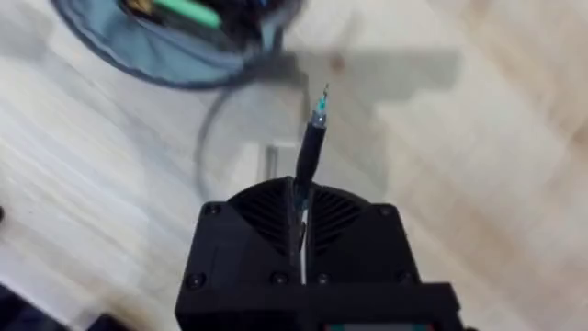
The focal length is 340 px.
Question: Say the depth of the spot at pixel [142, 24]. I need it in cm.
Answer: 22.7 centimetres

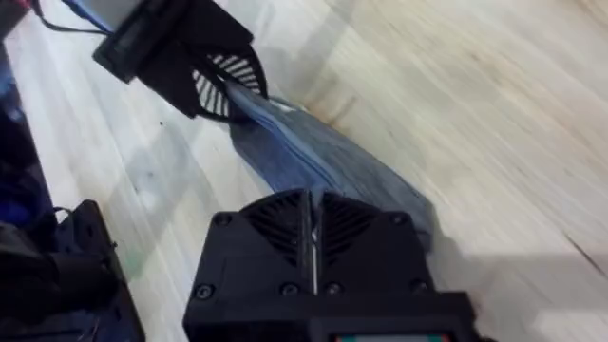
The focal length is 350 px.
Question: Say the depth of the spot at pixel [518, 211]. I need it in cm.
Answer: 27.1 centimetres

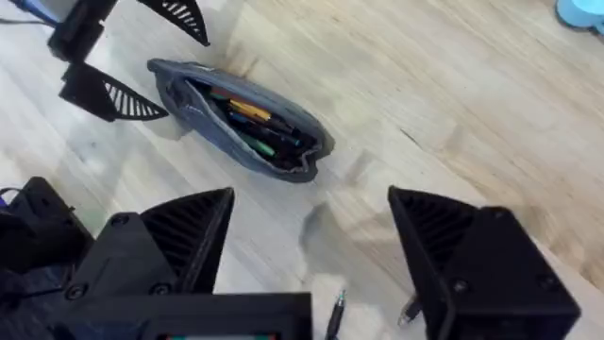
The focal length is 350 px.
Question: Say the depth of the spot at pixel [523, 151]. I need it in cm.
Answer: 37.3 centimetres

